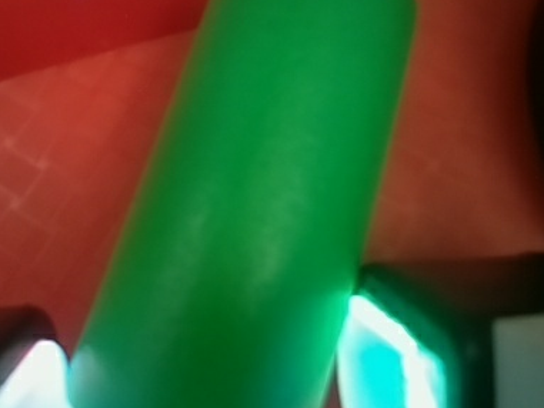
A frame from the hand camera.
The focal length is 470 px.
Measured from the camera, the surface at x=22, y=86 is 7.7 cm away.
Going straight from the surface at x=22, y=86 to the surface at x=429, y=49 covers 7.2 cm.
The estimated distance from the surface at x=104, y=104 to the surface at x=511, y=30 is 7.3 cm.
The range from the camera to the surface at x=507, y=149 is 8.1 cm.
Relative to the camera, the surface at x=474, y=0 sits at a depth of 8.5 cm.
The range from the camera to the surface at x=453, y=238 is 7.9 cm.
